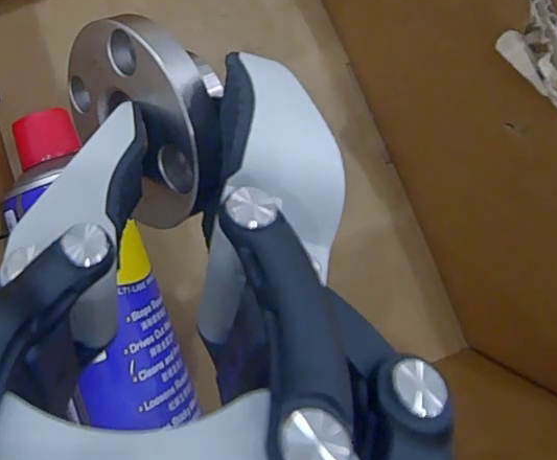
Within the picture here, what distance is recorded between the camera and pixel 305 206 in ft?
0.327

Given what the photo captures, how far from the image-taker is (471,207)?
0.869ft

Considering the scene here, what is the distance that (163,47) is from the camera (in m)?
0.114

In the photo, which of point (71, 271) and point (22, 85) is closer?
point (71, 271)

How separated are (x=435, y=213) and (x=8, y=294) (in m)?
0.260

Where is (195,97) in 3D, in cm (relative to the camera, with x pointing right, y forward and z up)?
(-1.9, 11.4, 3.0)

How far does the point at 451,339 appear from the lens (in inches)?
13.25

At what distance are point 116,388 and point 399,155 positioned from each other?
199mm

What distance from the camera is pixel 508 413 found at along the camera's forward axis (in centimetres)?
26.9

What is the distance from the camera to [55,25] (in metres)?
0.276

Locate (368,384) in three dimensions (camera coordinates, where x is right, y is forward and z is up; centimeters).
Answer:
(1.2, 8.5, -2.2)

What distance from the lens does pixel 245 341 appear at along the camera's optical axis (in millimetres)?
90

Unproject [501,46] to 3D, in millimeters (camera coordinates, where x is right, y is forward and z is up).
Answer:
(77, 181, 63)

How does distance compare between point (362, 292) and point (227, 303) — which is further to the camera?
point (362, 292)

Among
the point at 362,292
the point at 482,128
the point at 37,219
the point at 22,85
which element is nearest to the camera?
the point at 37,219

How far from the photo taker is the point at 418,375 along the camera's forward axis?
3.28 inches

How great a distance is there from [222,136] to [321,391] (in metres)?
0.060

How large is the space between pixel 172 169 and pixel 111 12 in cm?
21.4

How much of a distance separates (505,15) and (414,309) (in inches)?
7.50

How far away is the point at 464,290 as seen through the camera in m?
0.312

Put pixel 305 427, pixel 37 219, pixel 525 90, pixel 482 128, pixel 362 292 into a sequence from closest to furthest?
pixel 305 427 < pixel 37 219 < pixel 525 90 < pixel 482 128 < pixel 362 292

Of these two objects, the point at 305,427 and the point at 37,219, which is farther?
the point at 37,219

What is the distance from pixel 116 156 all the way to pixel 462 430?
0.223 meters
